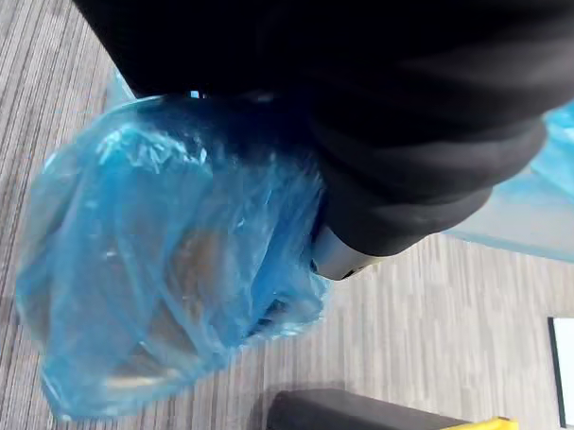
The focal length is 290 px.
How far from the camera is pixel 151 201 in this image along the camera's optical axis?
3.41 inches

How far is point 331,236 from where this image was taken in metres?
0.085

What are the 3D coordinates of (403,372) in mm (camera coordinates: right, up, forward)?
(462, -627, 1101)

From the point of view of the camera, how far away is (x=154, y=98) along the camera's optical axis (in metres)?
0.083

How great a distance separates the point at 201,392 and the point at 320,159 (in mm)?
723

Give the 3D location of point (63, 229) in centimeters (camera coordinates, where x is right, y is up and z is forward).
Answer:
(-6.6, -0.4, 8.8)

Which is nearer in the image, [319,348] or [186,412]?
[186,412]

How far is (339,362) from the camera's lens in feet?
2.946

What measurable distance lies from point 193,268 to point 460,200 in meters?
0.076

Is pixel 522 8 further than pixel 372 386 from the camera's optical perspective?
No

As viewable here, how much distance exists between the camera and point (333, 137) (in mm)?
61

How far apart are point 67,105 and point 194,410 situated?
0.679 metres

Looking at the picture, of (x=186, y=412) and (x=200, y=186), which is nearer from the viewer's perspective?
(x=200, y=186)

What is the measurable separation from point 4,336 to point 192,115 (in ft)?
2.014

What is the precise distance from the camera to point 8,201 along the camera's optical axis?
504mm

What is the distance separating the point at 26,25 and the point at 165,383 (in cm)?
77.2

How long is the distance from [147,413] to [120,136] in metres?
0.676

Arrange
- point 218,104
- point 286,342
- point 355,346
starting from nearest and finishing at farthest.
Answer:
point 218,104 < point 286,342 < point 355,346

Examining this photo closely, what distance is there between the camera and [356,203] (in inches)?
2.74

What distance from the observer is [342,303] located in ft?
3.133

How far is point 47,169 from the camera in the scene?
0.294 ft

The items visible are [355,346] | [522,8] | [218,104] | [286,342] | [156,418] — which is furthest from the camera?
[355,346]

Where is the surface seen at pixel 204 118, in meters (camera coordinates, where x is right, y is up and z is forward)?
(-0.023, 0.027, 0.082)
